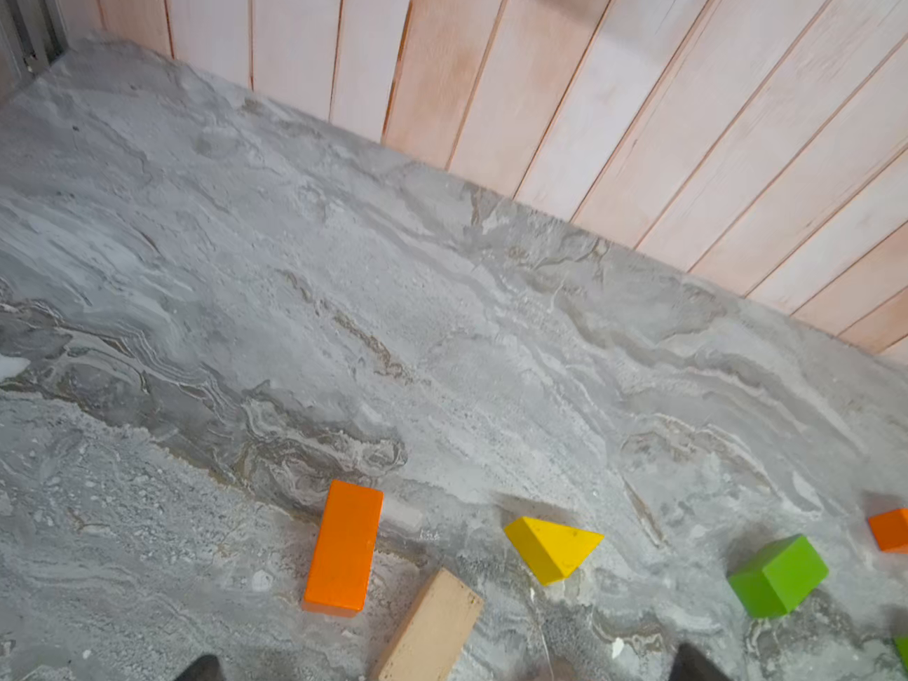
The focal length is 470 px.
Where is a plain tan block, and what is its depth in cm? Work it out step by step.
Pixel: (423, 652)
Opposite edges: (401, 626), (457, 659)
Size in the image = sqrt((457 - 401)**2 + (659 - 626)**2) = 65 px
Physical size ~ 3.2 cm
Depth = focal length * physical size / size in the image = 470 * 3.2 / 65 = 23.1 cm
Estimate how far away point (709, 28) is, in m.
0.350
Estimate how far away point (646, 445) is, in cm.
37.1
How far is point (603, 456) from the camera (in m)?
0.352
